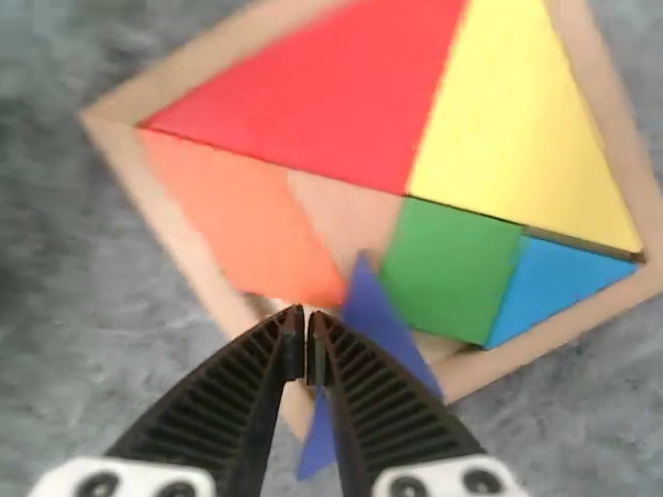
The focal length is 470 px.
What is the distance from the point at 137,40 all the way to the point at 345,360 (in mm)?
97

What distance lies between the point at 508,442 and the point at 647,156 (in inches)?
3.83

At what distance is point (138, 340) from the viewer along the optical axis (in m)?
0.14

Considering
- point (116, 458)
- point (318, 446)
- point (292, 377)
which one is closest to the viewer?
point (116, 458)

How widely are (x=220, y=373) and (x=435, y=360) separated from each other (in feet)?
0.24

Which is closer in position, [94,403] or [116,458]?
[116,458]

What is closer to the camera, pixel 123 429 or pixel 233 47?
pixel 233 47

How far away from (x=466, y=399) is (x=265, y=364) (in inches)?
2.96

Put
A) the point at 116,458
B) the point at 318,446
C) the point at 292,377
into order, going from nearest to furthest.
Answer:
the point at 116,458 < the point at 292,377 < the point at 318,446

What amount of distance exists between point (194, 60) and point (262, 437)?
0.09 meters

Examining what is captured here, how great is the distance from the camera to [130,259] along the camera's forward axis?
0.14 m

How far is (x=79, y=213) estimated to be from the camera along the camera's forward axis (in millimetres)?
133

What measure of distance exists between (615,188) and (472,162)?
4.0 centimetres

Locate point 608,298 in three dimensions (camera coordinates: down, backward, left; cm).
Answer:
(1.6, -13.5, -8.1)

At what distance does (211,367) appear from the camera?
0.10 metres

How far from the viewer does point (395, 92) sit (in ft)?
0.39

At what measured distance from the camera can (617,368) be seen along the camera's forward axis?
0.15 metres

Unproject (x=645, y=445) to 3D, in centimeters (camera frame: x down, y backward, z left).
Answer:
(6.8, -15.7, -10.7)

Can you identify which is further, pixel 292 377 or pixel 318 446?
pixel 318 446

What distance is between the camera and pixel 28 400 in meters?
0.14

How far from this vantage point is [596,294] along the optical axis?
13.5 centimetres

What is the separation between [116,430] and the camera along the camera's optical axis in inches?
5.76

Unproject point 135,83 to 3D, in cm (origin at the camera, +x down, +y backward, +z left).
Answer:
(-4.0, -11.8, 4.8)
